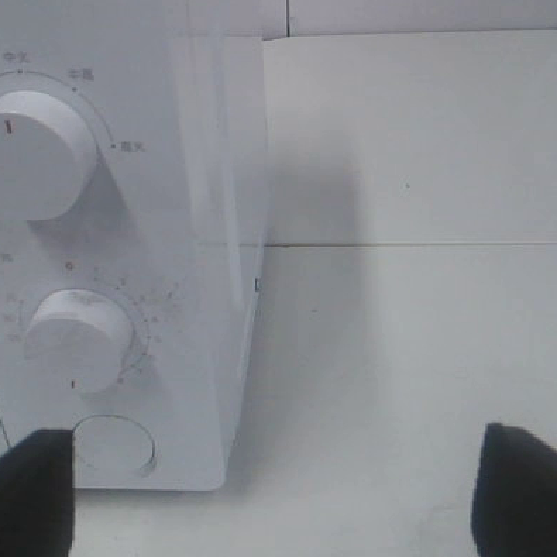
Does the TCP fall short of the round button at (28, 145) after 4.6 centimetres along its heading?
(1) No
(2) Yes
(2)

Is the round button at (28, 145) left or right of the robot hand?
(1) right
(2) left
(2)

